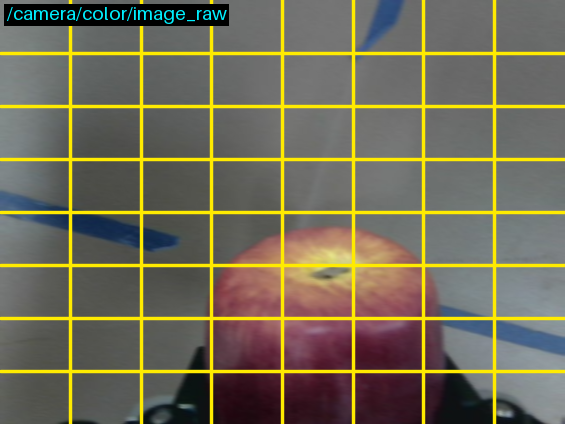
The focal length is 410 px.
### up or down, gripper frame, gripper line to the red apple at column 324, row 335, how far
0.024 m up

